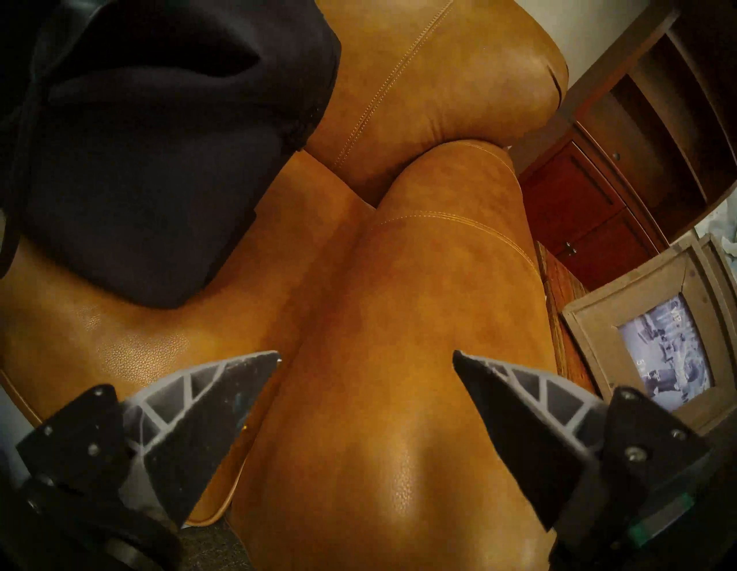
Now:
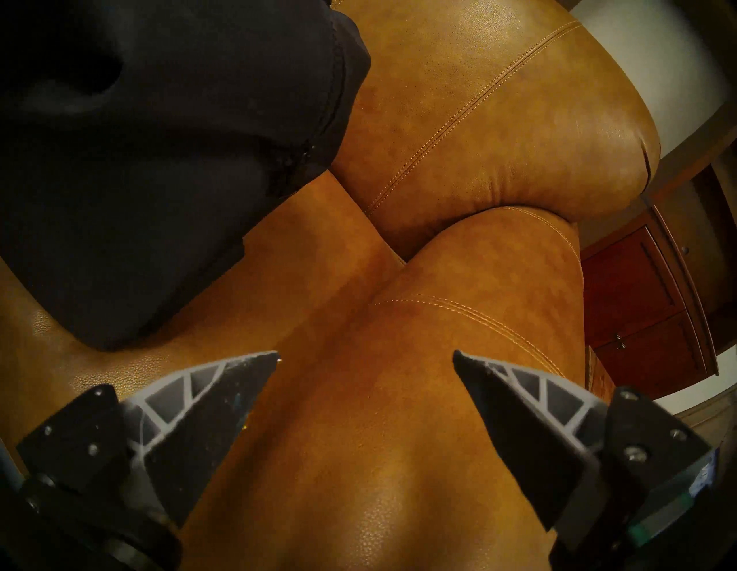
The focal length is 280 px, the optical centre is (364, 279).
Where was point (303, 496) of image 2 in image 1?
[371, 337]
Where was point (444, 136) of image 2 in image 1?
[386, 92]
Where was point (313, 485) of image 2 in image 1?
[376, 329]
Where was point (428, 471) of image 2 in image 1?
[443, 302]
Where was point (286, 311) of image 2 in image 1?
[301, 252]
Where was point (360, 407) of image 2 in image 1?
[387, 280]
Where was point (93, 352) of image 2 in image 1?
[161, 312]
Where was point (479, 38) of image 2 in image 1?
[399, 6]
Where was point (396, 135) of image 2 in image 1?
[345, 99]
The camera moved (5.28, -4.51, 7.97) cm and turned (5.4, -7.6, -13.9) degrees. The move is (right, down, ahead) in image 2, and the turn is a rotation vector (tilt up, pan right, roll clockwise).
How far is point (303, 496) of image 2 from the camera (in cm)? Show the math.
In image 1: (371, 337)
Lens distortion: too large to triangulate
Depth by eye ≈ 13.4 cm
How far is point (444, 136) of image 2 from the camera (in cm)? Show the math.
In image 1: (386, 92)
Lens distortion: too large to triangulate
Depth by eye ≈ 39.7 cm
